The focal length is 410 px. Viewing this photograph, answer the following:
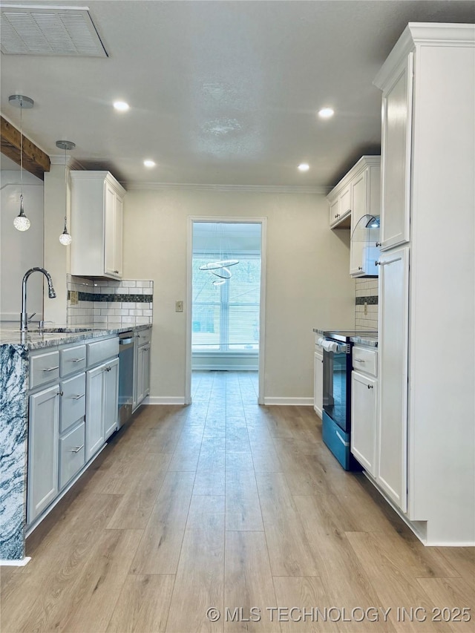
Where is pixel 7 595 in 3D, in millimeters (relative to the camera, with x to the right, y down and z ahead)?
(-849, 1032, 1512)

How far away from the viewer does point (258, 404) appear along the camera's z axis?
4.62 metres

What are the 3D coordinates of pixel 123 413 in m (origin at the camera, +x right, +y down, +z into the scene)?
(-0.96, 0.82, 3.44)

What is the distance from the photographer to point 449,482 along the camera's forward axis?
1.86m

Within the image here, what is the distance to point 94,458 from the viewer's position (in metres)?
2.82

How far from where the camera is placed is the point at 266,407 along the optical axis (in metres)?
4.53

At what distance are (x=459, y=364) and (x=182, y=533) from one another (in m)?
1.51

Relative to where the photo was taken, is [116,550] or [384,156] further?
[384,156]

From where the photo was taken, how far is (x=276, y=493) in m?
2.39

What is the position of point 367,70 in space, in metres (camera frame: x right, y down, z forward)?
(0.74, -1.42, 2.35)

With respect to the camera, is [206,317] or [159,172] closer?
[159,172]

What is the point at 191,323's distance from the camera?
15.1ft

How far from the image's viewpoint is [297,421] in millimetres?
3945

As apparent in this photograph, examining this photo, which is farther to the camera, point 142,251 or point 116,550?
point 142,251

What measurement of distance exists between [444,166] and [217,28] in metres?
1.28

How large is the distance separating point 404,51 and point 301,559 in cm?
234

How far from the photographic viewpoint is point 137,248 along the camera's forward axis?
14.9 ft

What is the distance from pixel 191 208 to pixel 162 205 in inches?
12.4

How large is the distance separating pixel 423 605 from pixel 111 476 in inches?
73.3

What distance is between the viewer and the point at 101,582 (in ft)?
5.23

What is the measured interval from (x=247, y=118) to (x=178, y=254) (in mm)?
1921

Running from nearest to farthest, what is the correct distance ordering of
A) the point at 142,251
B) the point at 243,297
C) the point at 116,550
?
the point at 116,550 < the point at 142,251 < the point at 243,297

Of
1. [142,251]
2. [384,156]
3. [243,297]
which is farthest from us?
[243,297]
